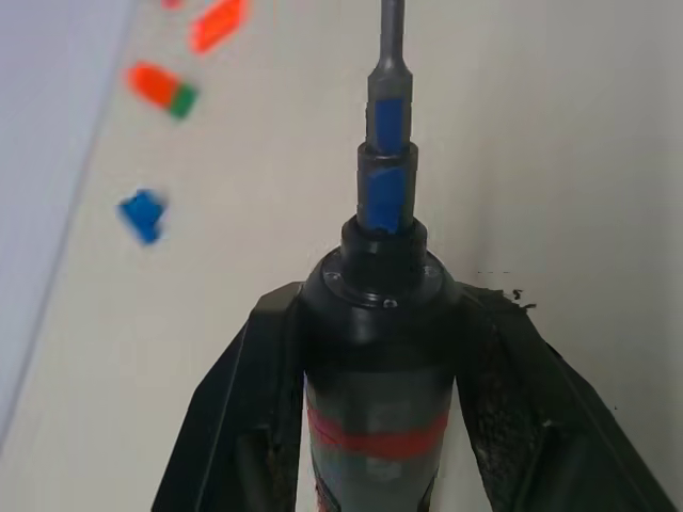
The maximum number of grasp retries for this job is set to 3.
Operator: Estimate the camera's range to the electric screwdriver at [376, 364]. [centimeters]
Robot: Relative to the camera, the electric screwdriver at [376, 364] sits at a depth of 7.6 cm.
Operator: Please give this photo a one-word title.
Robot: Gripping
Operator: Compare pixel [168, 96] with pixel [666, 171]: which one is closer to the camera?
Robot: Between pixel [168, 96] and pixel [666, 171], the one that comes first in depth is pixel [666, 171].
Operator: is pixel [650, 377] closer than 7 cm to the camera
(yes/no)
Robot: No.
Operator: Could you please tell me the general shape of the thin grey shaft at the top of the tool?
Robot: Long, narrow and rod-like
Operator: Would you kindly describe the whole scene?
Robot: Two dark gripper fingers hold a dark, rounded tool with a red band and a slim grey shaft pointing away from the camera. Beyond it is a pale surface with a few small, blurry orange, green and blue pieces on the left.
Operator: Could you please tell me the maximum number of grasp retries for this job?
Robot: The maximum number of grasp retries is 3.
